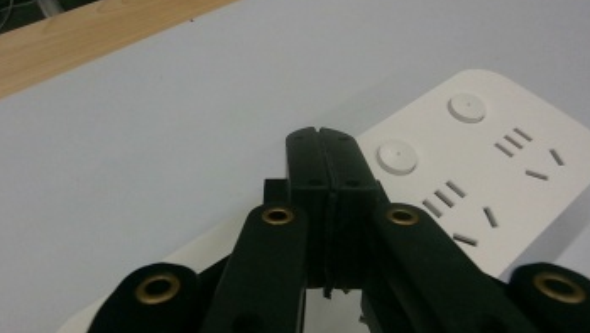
1. Distance between the strip at [480, 168] and the round button at [401, 154] please
Report lengths in m. A rough figure will do. Use a full sentence.
A straight line from the strip at [480, 168] to the round button at [401, 154] would be 0.03 meters long.
2. does the point at [36, 215] sit closer to the lens than the point at [310, 259] does
No
3. please estimate depth for the point at [205, 95]
Report lengths in m. A rough figure will do. Use a full sentence.
The point at [205, 95] is at a depth of 0.20 meters.
4. Estimate the camera's range to the strip at [480, 168]. Report lengths in m. A rough figure will do. Use a full sentence.
From the lens, the strip at [480, 168] is about 0.14 meters away.
5. How far into the scene is the round button at [401, 154], counting from the camera? Report lengths in m. A rough figure will do. Use a full sentence.
The estimated depth of the round button at [401, 154] from the camera is 0.14 meters.
6. Find the depth of the point at [109, 142]. Report lengths in m. A rough figure will do. Use a full sentence.
The photo places the point at [109, 142] at a depth of 0.18 meters.
7. What's the camera's distance to the point at [27, 112]? Report lengths in m. A rough figure will do. Use a full sentence.
The point at [27, 112] appears at a camera distance of 0.19 meters.
8. Would the point at [29, 171] be farther from the viewpoint than the point at [31, 48]?
No
